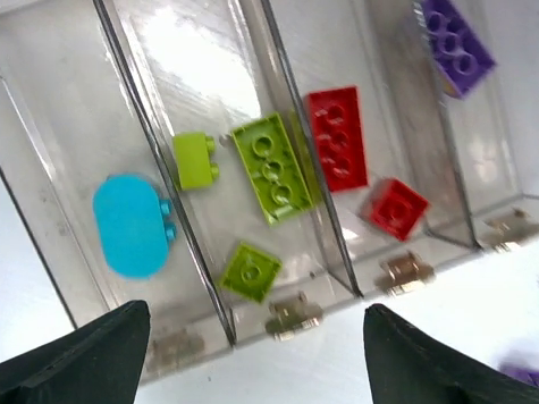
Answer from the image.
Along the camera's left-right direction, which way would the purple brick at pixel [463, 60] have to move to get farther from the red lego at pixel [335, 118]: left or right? right
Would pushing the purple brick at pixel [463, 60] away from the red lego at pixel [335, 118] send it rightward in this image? yes
